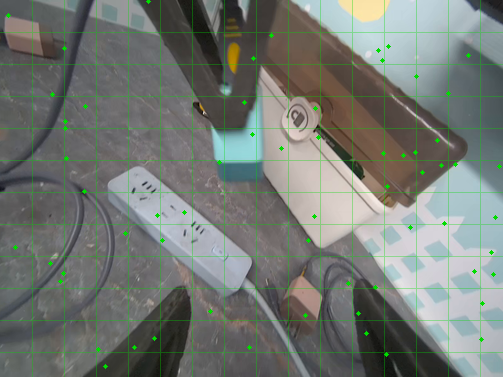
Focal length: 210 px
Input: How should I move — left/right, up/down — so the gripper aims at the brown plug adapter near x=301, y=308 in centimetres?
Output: Right 3.9 cm / down 14.9 cm
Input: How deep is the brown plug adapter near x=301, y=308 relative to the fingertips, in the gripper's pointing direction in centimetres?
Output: Roughly 10.0 cm
